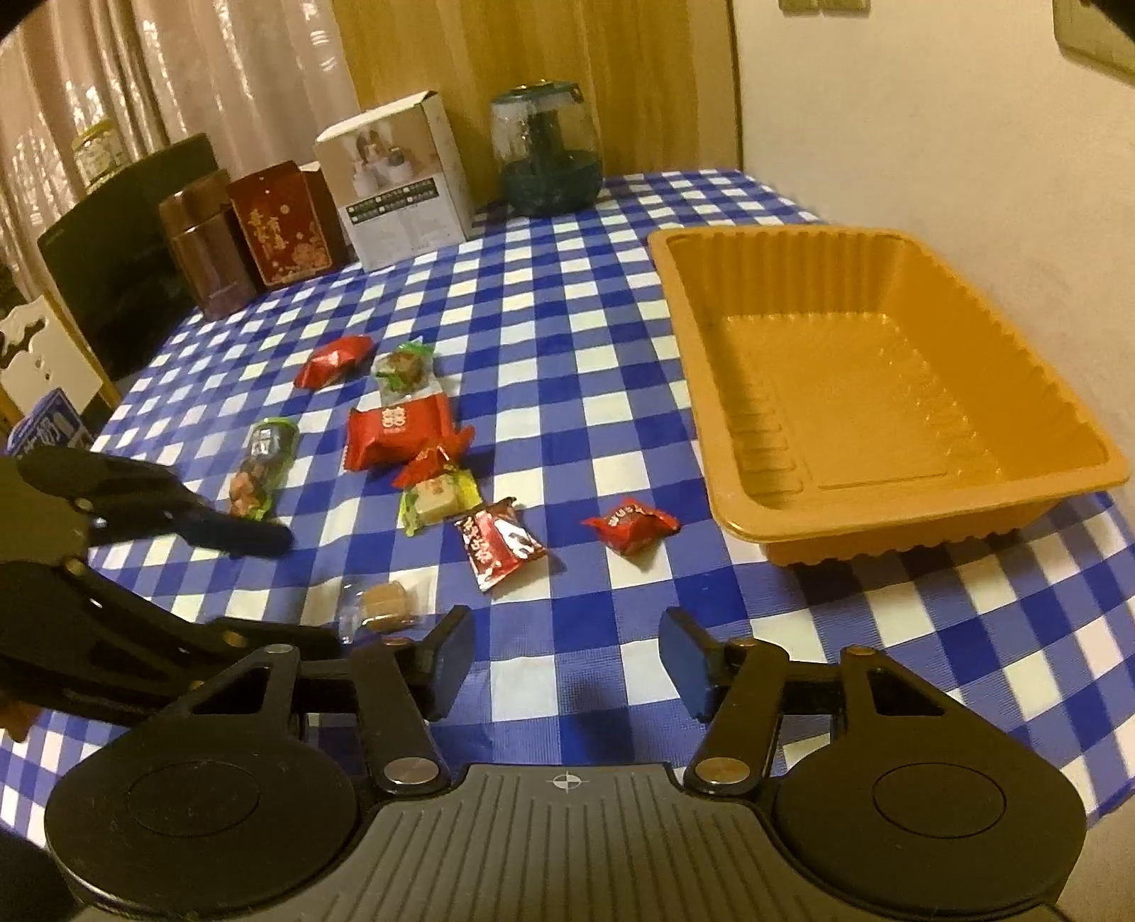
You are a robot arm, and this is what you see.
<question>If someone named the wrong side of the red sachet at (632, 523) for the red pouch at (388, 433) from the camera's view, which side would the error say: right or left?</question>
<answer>Right.</answer>
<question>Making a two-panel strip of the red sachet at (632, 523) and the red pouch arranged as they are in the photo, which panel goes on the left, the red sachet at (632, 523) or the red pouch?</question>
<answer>The red pouch.</answer>
